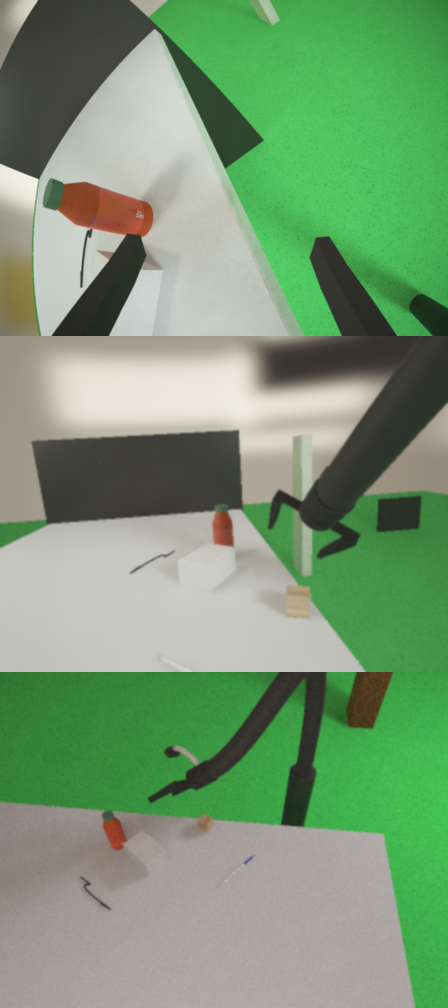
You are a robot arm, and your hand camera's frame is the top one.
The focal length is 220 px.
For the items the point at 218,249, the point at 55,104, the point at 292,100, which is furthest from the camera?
the point at 292,100

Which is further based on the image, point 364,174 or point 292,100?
point 292,100

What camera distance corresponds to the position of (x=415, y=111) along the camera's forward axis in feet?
2.404

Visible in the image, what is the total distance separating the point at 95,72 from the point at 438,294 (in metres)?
1.447

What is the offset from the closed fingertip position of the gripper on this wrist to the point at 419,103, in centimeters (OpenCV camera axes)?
(93.0, -35.6, 60.8)

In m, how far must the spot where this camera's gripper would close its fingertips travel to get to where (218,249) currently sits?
0.083

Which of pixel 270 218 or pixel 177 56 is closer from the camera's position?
pixel 177 56

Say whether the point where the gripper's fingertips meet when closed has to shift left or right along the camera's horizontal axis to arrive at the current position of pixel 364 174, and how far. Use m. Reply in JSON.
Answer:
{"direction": "right", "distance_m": 0.594}

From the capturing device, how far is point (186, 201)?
0.236m

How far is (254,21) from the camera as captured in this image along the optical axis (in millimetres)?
1556

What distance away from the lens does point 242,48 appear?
4.917 ft

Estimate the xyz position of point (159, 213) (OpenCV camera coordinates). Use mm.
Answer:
(-77, 55, 251)

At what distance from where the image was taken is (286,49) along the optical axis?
1262mm

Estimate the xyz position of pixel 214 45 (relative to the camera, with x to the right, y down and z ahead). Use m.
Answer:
(-0.075, -1.058, 1.698)

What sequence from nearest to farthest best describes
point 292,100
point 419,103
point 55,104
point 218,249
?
point 218,249 → point 55,104 → point 419,103 → point 292,100

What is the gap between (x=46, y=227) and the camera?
1.619ft

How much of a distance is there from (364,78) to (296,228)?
83.9 centimetres

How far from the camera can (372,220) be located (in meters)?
0.727

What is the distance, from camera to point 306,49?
117.9cm

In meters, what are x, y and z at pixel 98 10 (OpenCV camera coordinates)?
(-0.328, -0.412, 0.410)

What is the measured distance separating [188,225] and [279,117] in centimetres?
101.5

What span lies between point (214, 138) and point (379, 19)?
135.0 cm

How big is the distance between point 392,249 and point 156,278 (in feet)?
2.850

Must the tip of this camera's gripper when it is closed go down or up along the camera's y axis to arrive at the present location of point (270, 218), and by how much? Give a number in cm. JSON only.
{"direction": "down", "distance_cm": 18.0}

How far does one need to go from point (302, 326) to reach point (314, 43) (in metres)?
1.535

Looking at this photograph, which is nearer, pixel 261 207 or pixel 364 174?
pixel 364 174

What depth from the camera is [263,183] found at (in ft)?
3.436
